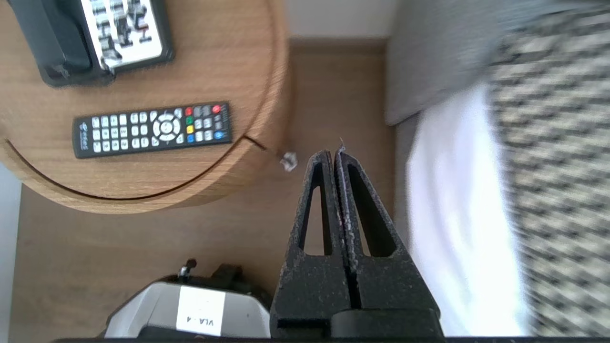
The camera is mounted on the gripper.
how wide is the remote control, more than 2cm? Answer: yes
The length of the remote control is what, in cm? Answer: 20.8cm
